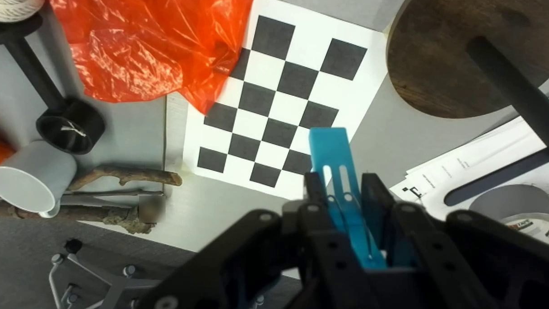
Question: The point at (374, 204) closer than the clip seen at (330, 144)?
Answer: Yep.

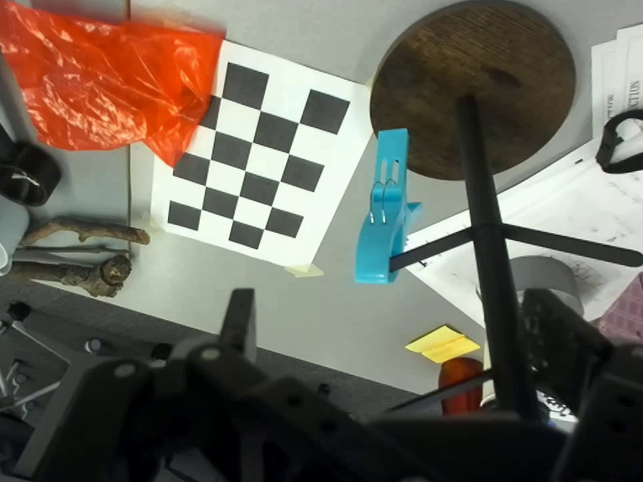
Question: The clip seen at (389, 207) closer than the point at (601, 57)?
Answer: Yep.

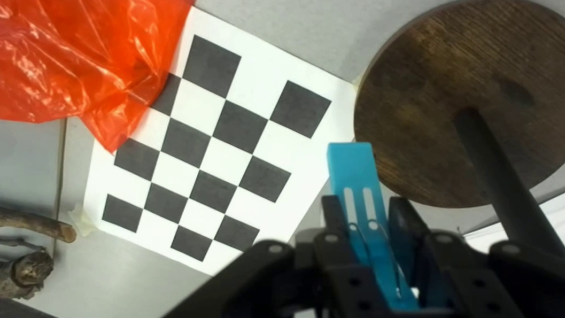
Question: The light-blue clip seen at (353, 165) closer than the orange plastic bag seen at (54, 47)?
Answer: Yep.

